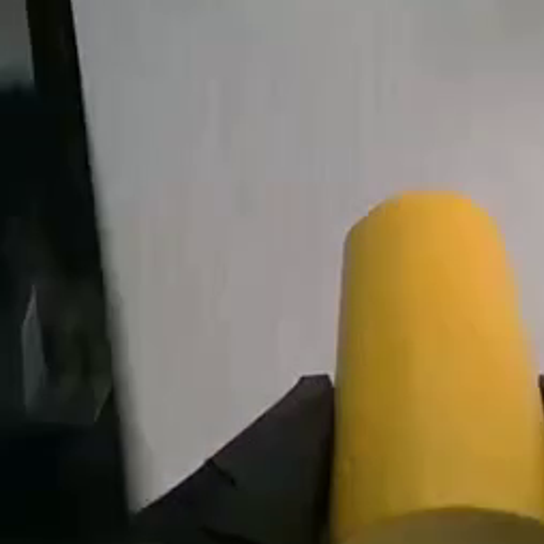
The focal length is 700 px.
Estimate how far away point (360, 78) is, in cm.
33.5
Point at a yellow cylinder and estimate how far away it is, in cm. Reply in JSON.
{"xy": [450, 538], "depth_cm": 7.7}
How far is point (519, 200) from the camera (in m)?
0.30
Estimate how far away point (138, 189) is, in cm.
34.3
